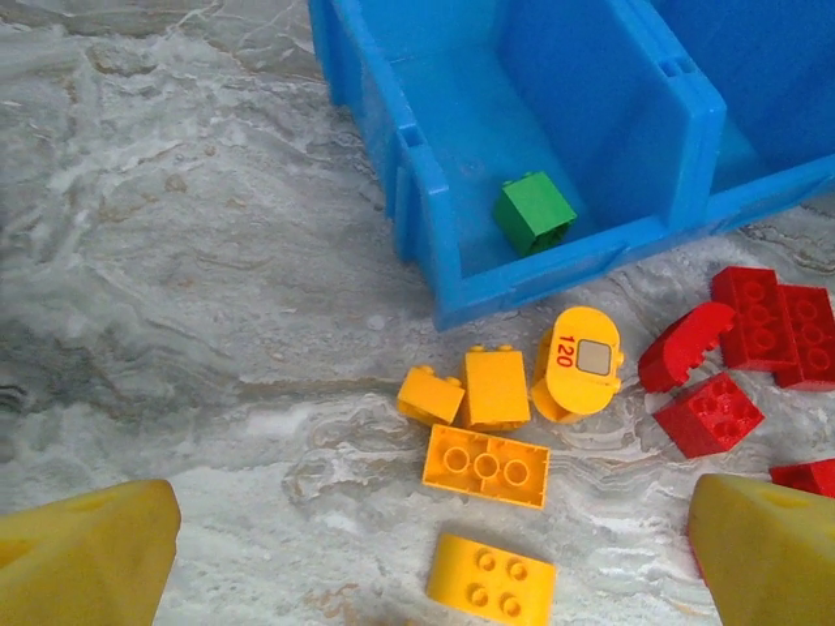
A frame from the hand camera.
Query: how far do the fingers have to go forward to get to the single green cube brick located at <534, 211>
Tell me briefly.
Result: About 24.2 cm along the axis.
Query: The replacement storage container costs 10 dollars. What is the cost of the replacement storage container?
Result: The replacement storage container costs 10 dollars.
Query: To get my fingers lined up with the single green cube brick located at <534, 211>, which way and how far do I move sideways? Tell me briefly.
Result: Probably 6.3 cm right.
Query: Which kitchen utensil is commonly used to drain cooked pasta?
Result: A colander
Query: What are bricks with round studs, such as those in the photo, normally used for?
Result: Building toy structures
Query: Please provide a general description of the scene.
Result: A blue plastic container with a divider stands on a marbled grey surface and holds a green brick. Several yellow and red toy bricks lie outside it, and one yellow piece is printed with a number. The yellow tips of a gripper are visible at the lower left and lower right.
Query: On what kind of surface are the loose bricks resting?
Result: They are resting on a grey surface with a marbled pattern.
